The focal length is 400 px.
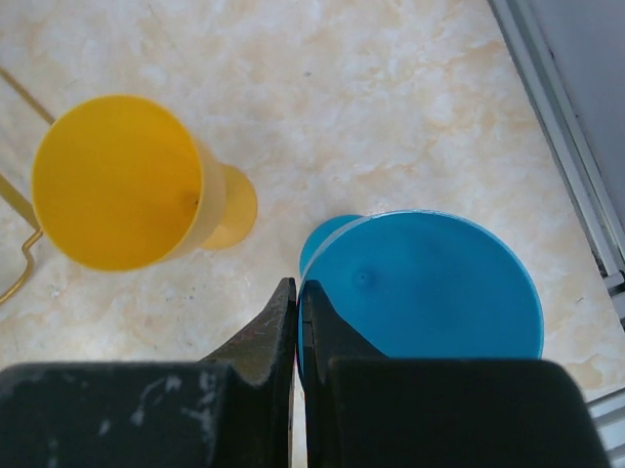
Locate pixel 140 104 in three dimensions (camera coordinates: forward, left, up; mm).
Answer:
(188, 81, 61)

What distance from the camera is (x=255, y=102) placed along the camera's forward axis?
0.348 metres

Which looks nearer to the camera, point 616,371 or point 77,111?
point 77,111

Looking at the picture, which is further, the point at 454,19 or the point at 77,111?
the point at 454,19

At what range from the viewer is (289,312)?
0.109 meters

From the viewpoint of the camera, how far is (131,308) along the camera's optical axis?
350mm

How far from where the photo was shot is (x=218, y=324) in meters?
0.349

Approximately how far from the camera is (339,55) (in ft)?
1.139

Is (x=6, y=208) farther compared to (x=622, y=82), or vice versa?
(x=6, y=208)

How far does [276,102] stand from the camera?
34.8 cm

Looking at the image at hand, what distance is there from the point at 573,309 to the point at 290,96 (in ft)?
1.011

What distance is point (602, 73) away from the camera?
330 millimetres

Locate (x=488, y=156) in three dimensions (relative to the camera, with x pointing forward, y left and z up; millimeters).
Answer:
(347, -153, 68)

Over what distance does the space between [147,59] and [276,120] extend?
0.413 ft

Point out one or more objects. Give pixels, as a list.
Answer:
- glass (425, 293)

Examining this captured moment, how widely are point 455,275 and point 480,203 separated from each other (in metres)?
0.211

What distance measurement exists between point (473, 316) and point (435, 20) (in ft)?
0.961

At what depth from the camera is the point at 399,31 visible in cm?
34.7
